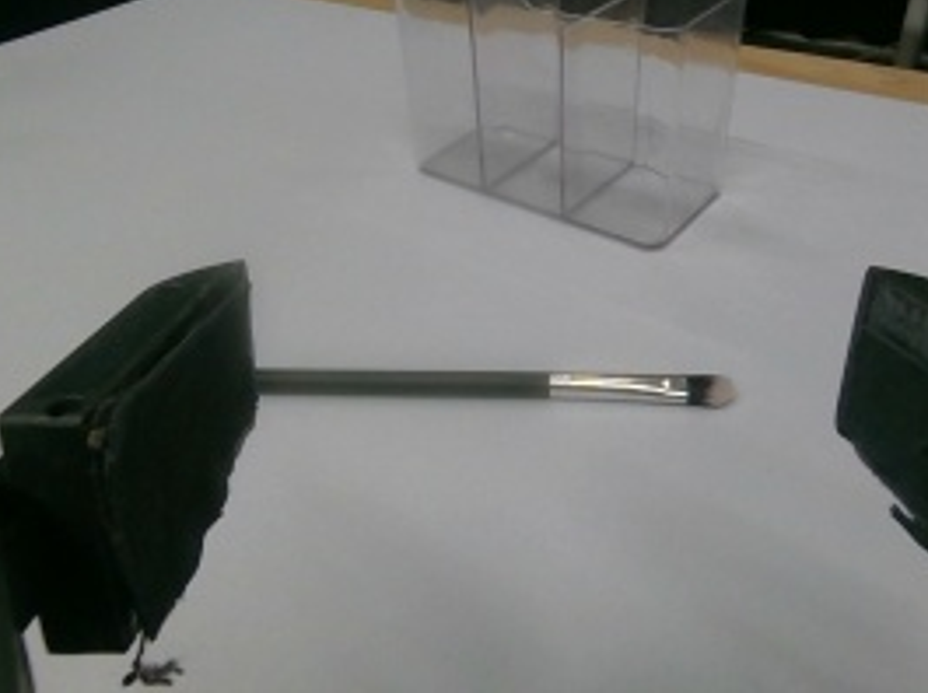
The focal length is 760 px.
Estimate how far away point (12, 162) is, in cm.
40.0
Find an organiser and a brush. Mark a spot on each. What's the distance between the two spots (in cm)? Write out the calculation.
Organiser: at (569, 19), depth: about 26.1 cm
Brush: at (691, 390), depth: about 22.8 cm
Offset across the image: about 12.7 cm
Depth offset = 26.1 - 22.8 = 3.3 cm
Total distance = sqrt(offset across the image^2 + depth offset^2) = sqrt(12.7^2 + 3.3^2) = 13.1 cm
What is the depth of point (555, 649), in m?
0.168
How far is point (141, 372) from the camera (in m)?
0.071
